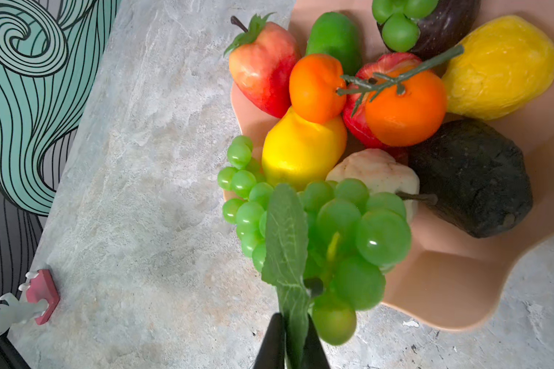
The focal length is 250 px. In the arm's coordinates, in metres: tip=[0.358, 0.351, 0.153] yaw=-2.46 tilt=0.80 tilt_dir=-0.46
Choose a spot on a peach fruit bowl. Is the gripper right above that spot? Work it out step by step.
Peach fruit bowl: at (446, 284)
Where the gripper would land: (350, 281)
Gap right in the picture ≈ 0.068 m
Gap up in the picture ≈ 0.006 m
Picture right, in the arm's axes = (cos(yaw), sin(yaw)) = (cos(-2.46), sin(-2.46)) = (-0.777, -0.630)
Picture up, in the arm's axes = (-sin(yaw), cos(yaw)) = (0.630, -0.777)
Move = gap right × picture right + gap up × picture up = 0.068 × (-0.777, -0.630) + 0.006 × (0.630, -0.777) = (-0.049, -0.048) m
Goal = tip + move = (0.358, 0.351) + (-0.049, -0.048) = (0.309, 0.303) m
Length of the move = √((-0.049)² + (-0.048)²) = 0.069 m
Lined up (within 0.02 m)? 0.069 ≥ 0.02, so no
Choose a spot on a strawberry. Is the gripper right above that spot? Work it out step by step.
Strawberry: at (265, 54)
Where the gripper would land: (350, 281)
Gap right in the picture ≈ -0.034 m
Gap up in the picture ≈ 0.158 m
Picture right, in the arm's axes = (cos(yaw), sin(yaw)) = (cos(-2.46), sin(-2.46)) = (-0.777, -0.630)
Picture up, in the arm's axes = (-sin(yaw), cos(yaw)) = (0.630, -0.777)
Move = gap right × picture right + gap up × picture up = -0.034 × (-0.777, -0.630) + 0.158 × (0.630, -0.777) = (0.126, -0.101) m
Goal = tip + move = (0.358, 0.351) + (0.126, -0.101) = (0.484, 0.250) m
Length of the move = √(0.126² + (-0.101)²) = 0.161 m
Lined up (within 0.02 m)? 0.161 ≥ 0.02, so no
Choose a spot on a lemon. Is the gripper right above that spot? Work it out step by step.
Lemon: at (502, 73)
Where the gripper would land: (350, 281)
Gap right in the picture ≈ 0.105 m
Gap up in the picture ≈ 0.115 m
Picture right, in the arm's axes = (cos(yaw), sin(yaw)) = (cos(-2.46), sin(-2.46)) = (-0.777, -0.630)
Picture up, in the arm's axes = (-sin(yaw), cos(yaw)) = (0.630, -0.777)
Move = gap right × picture right + gap up × picture up = 0.105 × (-0.777, -0.630) + 0.115 × (0.630, -0.777) = (-0.009, -0.156) m
Goal = tip + move = (0.358, 0.351) + (-0.009, -0.156) = (0.349, 0.195) m
Length of the move = √((-0.009)² + (-0.156)²) = 0.156 m
Lined up (within 0.02 m)? 0.156 ≥ 0.02, so no
